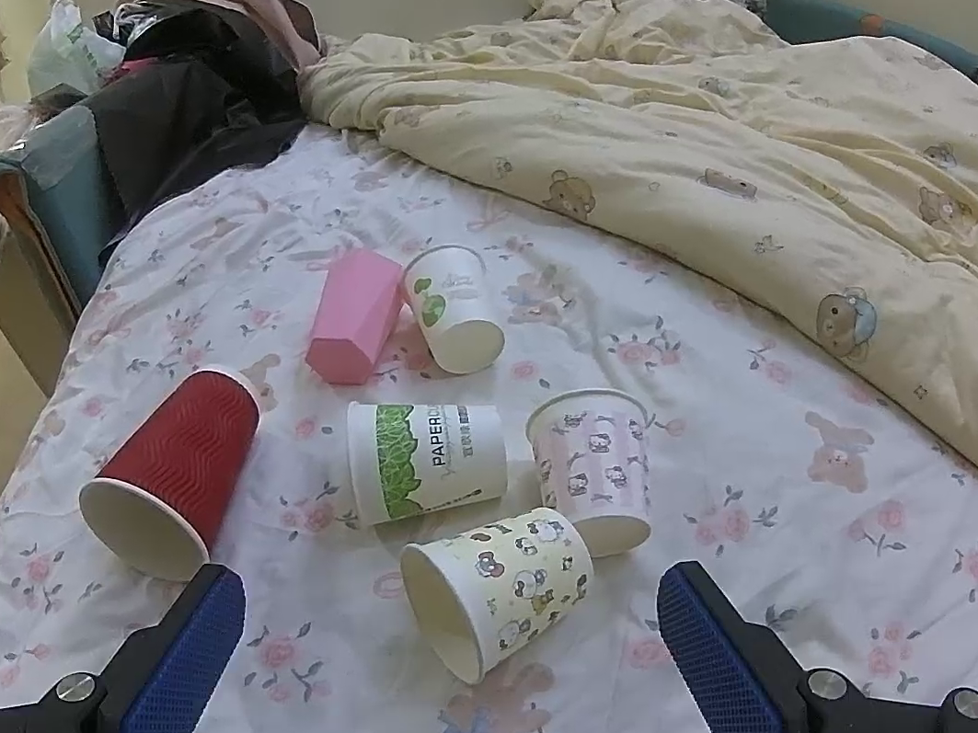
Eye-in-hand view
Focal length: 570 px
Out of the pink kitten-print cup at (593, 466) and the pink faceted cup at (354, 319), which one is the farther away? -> The pink faceted cup.
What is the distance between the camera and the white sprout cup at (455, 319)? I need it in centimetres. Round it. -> Around 38 centimetres.
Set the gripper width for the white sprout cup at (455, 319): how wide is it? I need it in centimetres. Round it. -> Around 6 centimetres.
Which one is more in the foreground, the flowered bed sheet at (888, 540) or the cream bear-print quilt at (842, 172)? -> The flowered bed sheet.
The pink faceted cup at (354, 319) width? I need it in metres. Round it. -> Around 0.06 metres.
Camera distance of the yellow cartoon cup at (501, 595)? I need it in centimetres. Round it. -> Around 23 centimetres.
